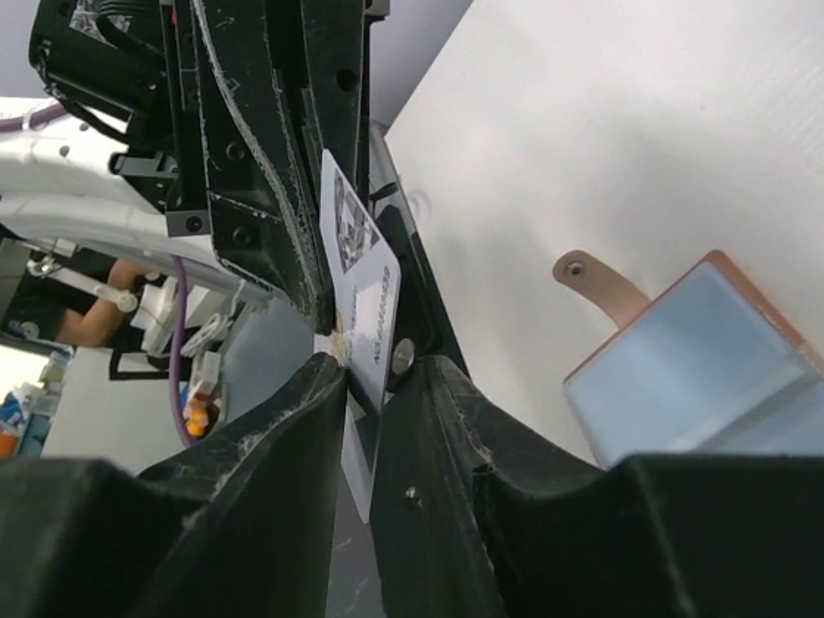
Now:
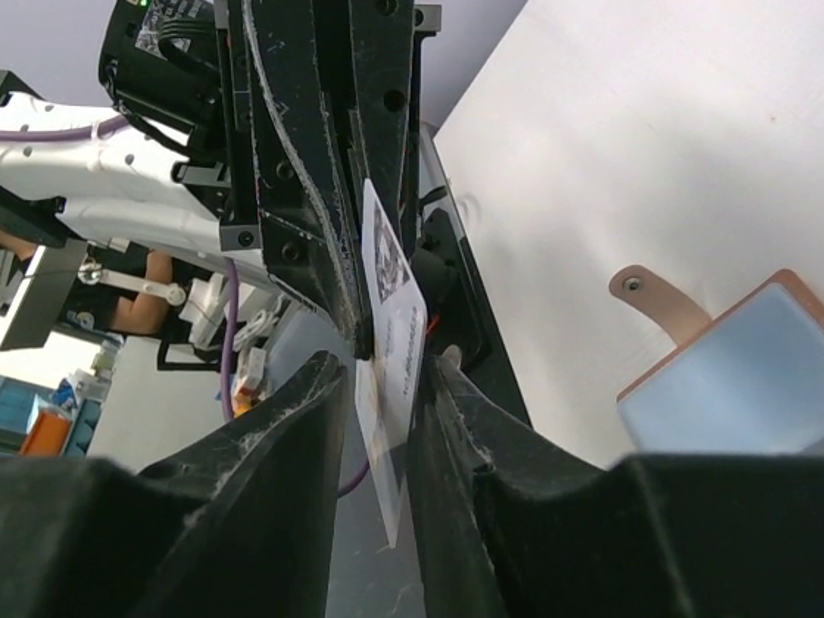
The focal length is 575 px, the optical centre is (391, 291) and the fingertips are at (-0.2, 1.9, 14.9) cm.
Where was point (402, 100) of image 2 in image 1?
[354, 79]
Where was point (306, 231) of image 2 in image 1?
[260, 210]
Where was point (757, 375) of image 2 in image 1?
[692, 352]
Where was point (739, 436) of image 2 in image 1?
[678, 411]
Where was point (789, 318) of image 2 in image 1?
[720, 296]
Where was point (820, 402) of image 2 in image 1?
[750, 374]
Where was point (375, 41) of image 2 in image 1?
[326, 20]
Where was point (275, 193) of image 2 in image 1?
[225, 176]
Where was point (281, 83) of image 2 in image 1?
[232, 59]
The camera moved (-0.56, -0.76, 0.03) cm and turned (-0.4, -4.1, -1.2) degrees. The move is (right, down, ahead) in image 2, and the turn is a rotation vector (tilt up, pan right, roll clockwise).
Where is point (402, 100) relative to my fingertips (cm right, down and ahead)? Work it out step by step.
In image 1: (354, 79)
Lens distortion: small
Corrected for the turn = (354, 79) rotated by (0.4, 4.1, 1.2) degrees = (400, 75)
Shift in y = 75 - 100 = -25 px
Pixels from centre = 75 - 291 = -216 px
Depth = (focal length * move down - pixels from centre * move ahead) / shift = (575 * (-0.76) - (-216) * 0.03) / (-25) = (-437 - (-6.48)) / (-25) = -430.52 / (-25) = 17.2 cm
Right of the camera = (x - centre x) * depth / focal length = (402 - 391) * 17.2 / 575 = 0.3 cm
Down from the camera = (y - centre y) * depth / focal length = (100 - 291) * 17.2 / 575 = -5.7 cm
Offset = (right, down, depth) - fingertips = (0.3, -5.7, 17.2) - (-0.2, 1.9, 14.9) = (0.5, -7.6, 2.3) cm
If I closed now, would that point be between the fingertips? no
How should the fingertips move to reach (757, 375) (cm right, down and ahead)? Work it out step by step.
In image 1: (692, 352)
Lens distortion: small
Corrected for the turn = (692, 352) rotated by (0.4, 4.1, 1.2) degrees = (745, 357)
Shift in y = 357 - 375 = -18 px
Pixels from centre = 357 - 291 = 66 px
Depth = (focal length * move down - pixels from centre * move ahead) / shift = (575 * (-0.76) - 66 * 0.03) / (-18) = (-437 - 1.98) / (-18) = -438.98 / (-18) = 24.4 cm
Right of the camera ≈ 15.7 cm
Down from the camera ≈ 3.6 cm
Offset = (right, down, depth) - fingertips = (15.7, 3.6, 24.4) - (-0.2, 1.9, 14.9) = (15.9, 1.7, 9.5) cm
If I closed now, would that point be between the fingertips? no
